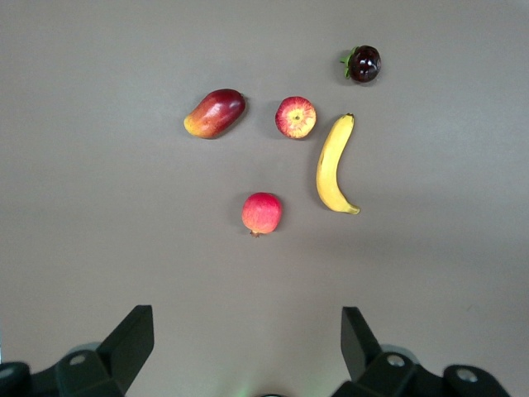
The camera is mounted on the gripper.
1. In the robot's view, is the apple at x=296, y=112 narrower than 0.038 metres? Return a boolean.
false
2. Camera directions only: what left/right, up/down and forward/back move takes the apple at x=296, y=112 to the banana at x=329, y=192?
right 0.066 metres, down 0.138 metres, forward 0.046 metres
